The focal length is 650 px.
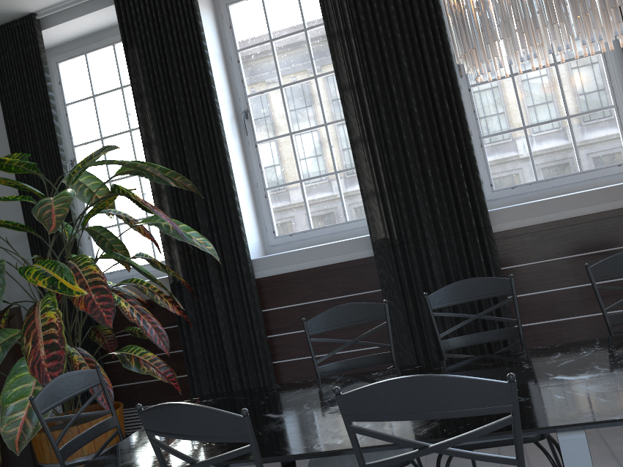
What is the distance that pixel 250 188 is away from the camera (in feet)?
15.4

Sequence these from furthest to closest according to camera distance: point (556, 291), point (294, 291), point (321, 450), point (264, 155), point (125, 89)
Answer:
point (125, 89)
point (264, 155)
point (294, 291)
point (556, 291)
point (321, 450)

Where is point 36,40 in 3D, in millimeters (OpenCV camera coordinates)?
(-2005, -1410, 4656)

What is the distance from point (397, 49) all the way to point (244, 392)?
2.25 m

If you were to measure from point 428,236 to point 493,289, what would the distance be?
3.34ft

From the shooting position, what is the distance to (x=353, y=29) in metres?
3.99

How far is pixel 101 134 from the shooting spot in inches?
199

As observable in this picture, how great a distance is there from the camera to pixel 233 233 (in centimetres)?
430

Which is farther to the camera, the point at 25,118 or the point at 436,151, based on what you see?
the point at 25,118

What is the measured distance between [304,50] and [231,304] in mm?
1836

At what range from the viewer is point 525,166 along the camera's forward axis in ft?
13.5

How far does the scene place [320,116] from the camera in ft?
14.8

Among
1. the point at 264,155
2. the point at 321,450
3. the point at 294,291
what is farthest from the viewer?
the point at 264,155

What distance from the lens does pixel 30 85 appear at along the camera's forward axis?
474cm

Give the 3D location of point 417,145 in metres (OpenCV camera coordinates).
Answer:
(0.65, -0.53, 3.92)

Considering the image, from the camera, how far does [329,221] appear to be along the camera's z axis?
4.54m

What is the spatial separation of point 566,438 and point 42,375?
7.67ft

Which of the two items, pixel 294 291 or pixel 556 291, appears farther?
pixel 294 291

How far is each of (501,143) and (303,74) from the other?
144 centimetres

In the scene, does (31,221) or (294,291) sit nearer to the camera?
(294,291)

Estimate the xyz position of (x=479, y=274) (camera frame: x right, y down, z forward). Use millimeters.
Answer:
(993, 240, 3851)

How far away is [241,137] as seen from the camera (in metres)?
4.69

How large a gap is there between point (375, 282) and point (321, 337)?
52 centimetres
